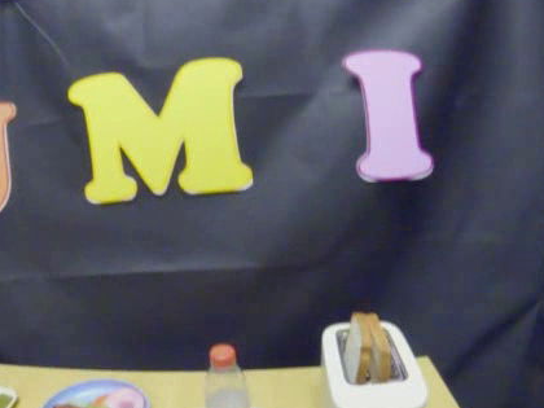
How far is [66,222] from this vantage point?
0.802 metres

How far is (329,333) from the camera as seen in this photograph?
599 millimetres

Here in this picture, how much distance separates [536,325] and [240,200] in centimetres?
80.3

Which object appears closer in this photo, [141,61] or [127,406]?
[127,406]

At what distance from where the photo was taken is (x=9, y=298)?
80.3cm

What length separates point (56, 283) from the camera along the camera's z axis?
31.98 inches

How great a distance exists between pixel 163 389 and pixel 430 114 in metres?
0.819

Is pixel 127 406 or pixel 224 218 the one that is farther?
pixel 224 218

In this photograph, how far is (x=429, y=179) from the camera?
0.844 metres

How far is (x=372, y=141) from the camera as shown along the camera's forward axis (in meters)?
0.816

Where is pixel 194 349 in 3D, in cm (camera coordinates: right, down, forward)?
(-16.5, 36.2, 85.2)

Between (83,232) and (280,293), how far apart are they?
17.28 inches

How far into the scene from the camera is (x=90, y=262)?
0.814m

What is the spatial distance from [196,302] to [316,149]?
1.430 feet

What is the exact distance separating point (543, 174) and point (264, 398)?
829 millimetres

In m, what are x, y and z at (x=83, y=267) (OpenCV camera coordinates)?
(-0.398, 0.146, 0.814)

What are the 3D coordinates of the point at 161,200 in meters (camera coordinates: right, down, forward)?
(-0.219, -0.012, 0.815)

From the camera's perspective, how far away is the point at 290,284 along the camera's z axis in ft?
2.793

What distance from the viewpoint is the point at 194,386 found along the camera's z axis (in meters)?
0.691

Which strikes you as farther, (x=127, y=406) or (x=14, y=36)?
(x=14, y=36)

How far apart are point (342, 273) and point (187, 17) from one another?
2.258 ft
